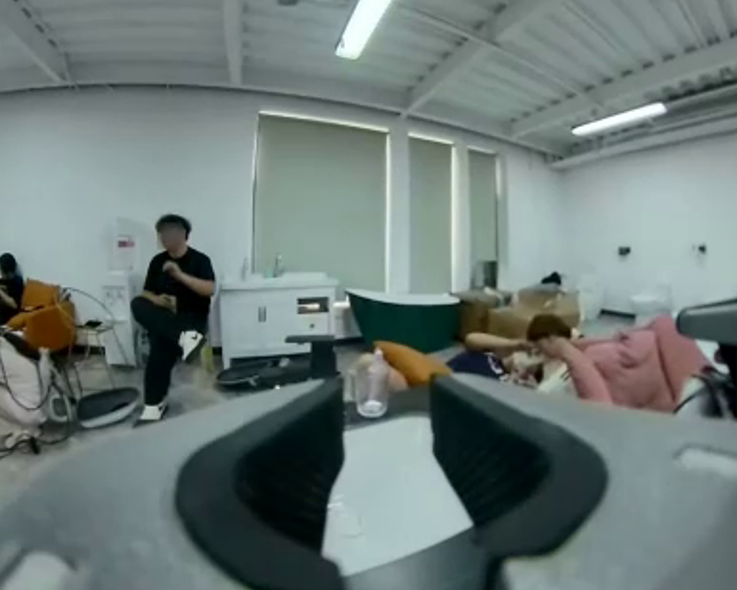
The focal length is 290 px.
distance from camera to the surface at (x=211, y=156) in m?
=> 2.39
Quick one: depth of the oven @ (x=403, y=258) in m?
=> Can't see any oven
